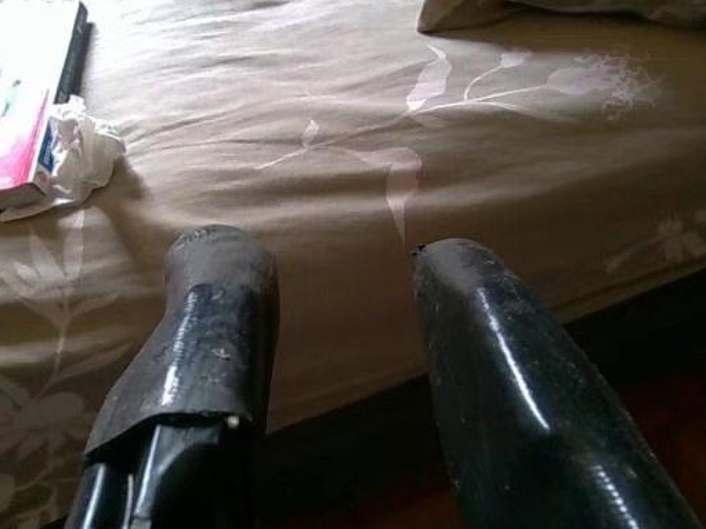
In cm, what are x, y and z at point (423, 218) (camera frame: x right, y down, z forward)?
(4.0, -2.7, 32.4)

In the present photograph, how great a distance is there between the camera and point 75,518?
0.060 m

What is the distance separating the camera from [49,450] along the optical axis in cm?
32.5

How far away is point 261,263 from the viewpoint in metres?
0.083

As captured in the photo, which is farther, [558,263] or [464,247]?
[558,263]

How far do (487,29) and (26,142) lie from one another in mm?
302

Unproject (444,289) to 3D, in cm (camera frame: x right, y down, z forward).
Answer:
(1.3, 0.4, 8.2)

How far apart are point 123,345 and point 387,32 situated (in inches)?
10.68

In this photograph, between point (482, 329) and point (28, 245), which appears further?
point (28, 245)

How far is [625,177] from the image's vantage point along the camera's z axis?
359 millimetres

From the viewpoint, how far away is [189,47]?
1.264ft

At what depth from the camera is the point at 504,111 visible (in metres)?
0.343

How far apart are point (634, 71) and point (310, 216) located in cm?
23.5

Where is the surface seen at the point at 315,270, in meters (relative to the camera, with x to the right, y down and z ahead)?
(-0.021, 0.003, 0.311)

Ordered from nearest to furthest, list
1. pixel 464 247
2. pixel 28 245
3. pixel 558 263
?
pixel 464 247
pixel 28 245
pixel 558 263

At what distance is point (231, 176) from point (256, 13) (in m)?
0.173

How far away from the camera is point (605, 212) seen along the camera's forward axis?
1.213ft

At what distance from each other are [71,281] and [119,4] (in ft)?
0.849

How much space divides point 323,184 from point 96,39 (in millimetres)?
220

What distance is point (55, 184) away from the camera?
0.967ft

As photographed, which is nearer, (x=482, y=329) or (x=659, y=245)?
(x=482, y=329)

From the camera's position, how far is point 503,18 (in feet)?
1.288

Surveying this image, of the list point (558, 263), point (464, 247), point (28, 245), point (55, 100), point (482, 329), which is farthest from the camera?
point (558, 263)
